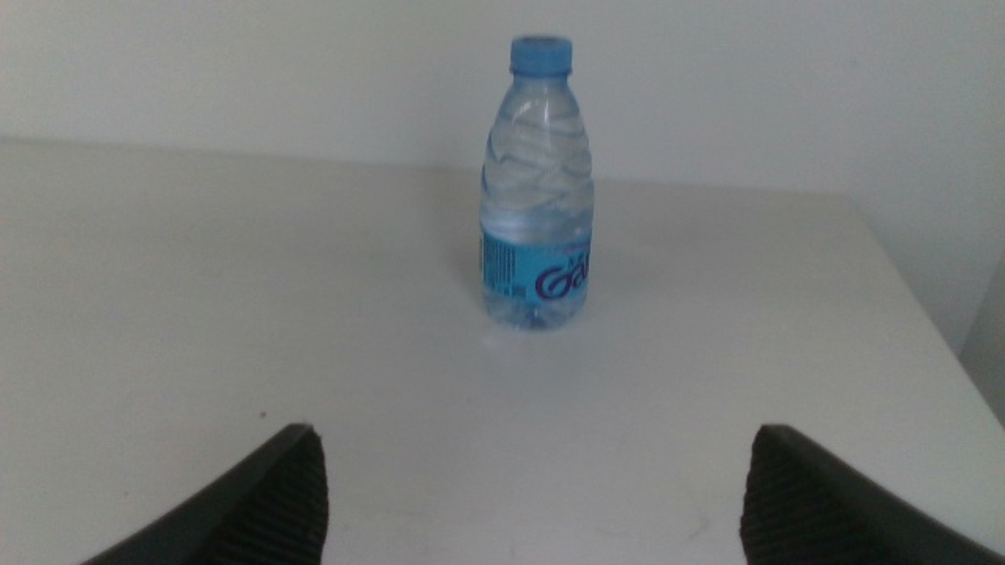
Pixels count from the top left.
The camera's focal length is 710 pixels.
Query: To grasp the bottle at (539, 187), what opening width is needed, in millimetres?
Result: Approximately 62mm.
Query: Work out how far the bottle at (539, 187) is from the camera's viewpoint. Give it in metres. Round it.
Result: Roughly 0.38m from the viewpoint.
